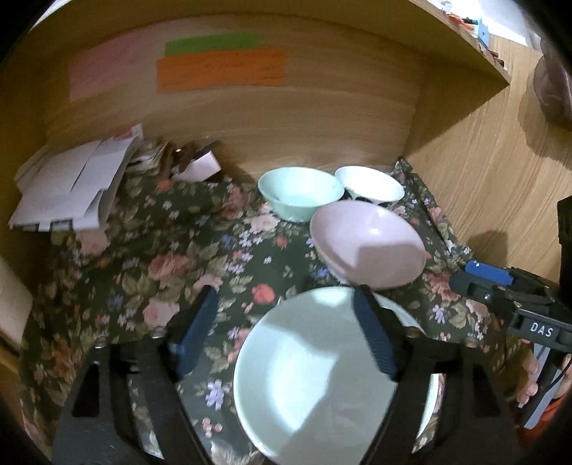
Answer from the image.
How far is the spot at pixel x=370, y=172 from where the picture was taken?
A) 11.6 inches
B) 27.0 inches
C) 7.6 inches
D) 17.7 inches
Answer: D
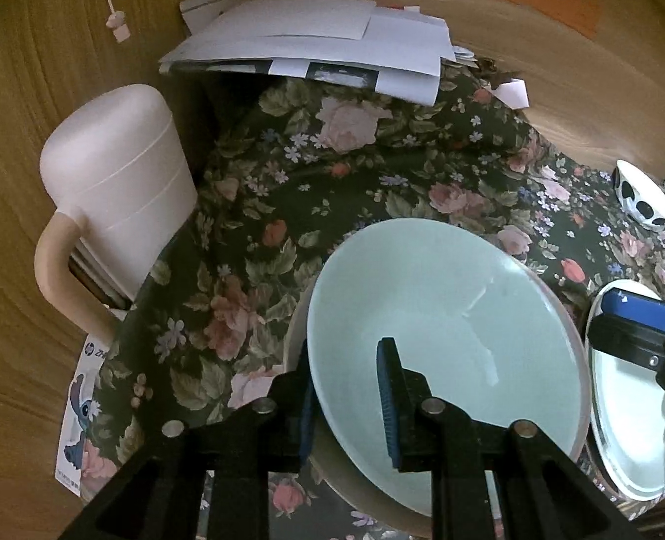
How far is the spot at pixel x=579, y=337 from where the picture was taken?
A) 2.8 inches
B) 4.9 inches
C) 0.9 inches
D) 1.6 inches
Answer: B
